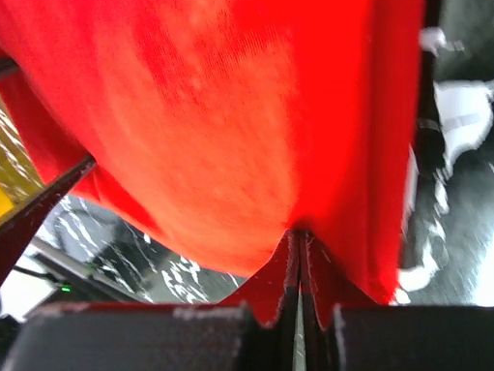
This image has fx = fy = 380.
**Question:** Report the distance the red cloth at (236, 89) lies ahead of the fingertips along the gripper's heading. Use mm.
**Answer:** ~21mm

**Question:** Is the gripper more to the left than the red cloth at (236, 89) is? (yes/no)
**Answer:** No

